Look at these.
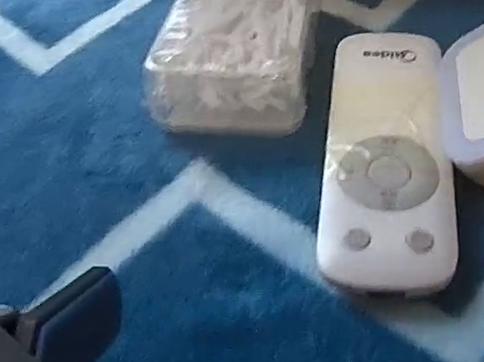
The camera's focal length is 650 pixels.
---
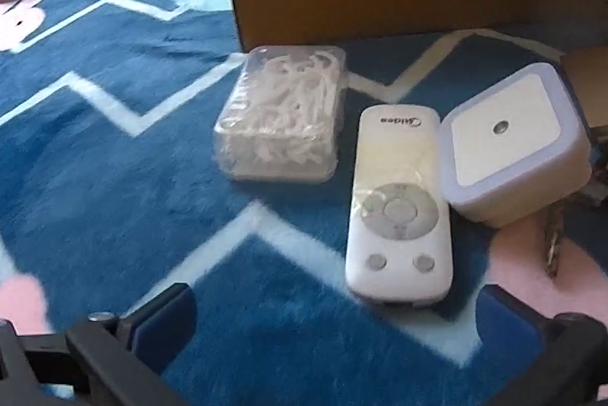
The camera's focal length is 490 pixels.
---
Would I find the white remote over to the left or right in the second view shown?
Right
